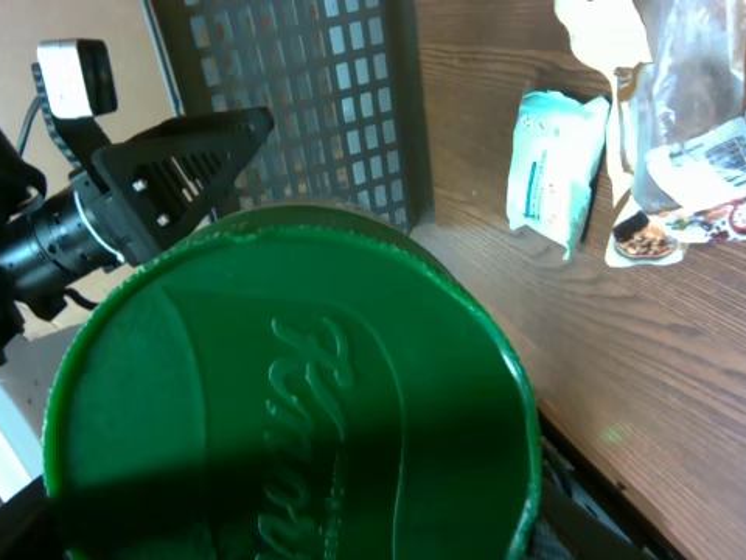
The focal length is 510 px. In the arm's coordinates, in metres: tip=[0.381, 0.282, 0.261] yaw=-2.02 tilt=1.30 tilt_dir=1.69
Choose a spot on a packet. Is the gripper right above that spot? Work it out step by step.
Packet: pixel (561, 125)
Going straight down, the gripper lands: right of the image
Error right in the image: about -0.196 m
Error up in the image: about -0.134 m
Image right, in the arm's axes = (cos(yaw), sin(yaw)) = (cos(-2.02), sin(-2.02)) = (-0.434, -0.901)
Image up, in the arm's axes = (-sin(yaw), cos(yaw)) = (0.901, -0.434)
Move = error right * image right + error up * image up = -0.196 * (-0.434, -0.901) + (-0.134) * (0.901, -0.434) = (-0.036, 0.235) m
Goal = tip + move = (0.381, 0.282) + (-0.036, 0.235) = (0.345, 0.517) m
Distance to move = sqrt((-0.036)^2 + 0.235^2) = 0.238 m
Lined up (within 0.02 m)? 0.238 >= 0.02, so no
